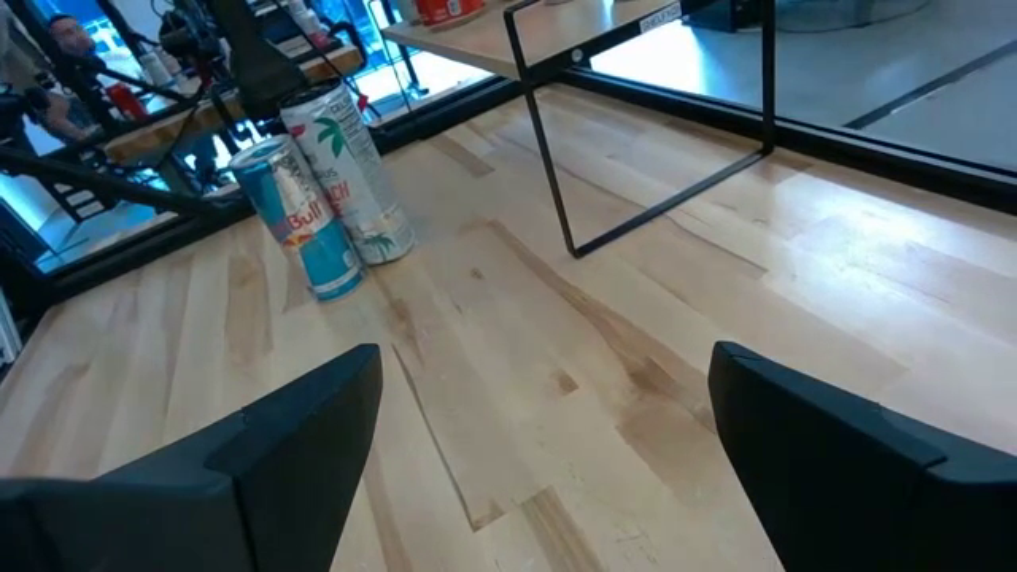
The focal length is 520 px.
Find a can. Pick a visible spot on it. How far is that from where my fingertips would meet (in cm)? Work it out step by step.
Where the fingertips would meet: pixel (553, 374), depth ≈ 10.9 cm
Can: pixel (270, 167), depth ≈ 39.3 cm
Forward = object depth − fingertip depth = 39.3 − 10.9 = 28.4 cm
Right of the fingertips ≈ -18.9 cm
Down from the fingertips ≈ -11.0 cm
Straight-line distance = √(forward² + right² + down²) = √(28.4² + (-18.9)² + (-11.0)²) = 35.8 cm
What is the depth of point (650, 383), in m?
0.288
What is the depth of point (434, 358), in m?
0.357
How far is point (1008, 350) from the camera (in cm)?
24.2
